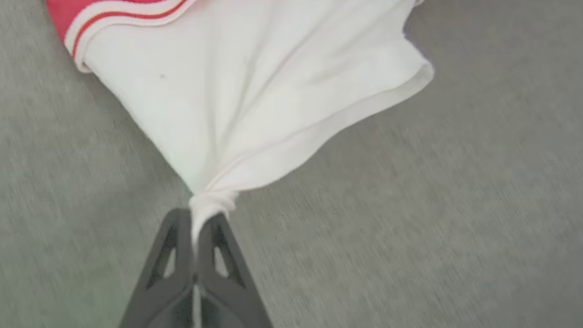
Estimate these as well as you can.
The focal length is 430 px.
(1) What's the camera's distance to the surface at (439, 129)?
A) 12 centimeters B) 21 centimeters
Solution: B) 21 centimeters
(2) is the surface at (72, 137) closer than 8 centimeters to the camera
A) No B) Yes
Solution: A) No
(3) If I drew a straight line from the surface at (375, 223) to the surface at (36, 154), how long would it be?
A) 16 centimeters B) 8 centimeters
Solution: A) 16 centimeters
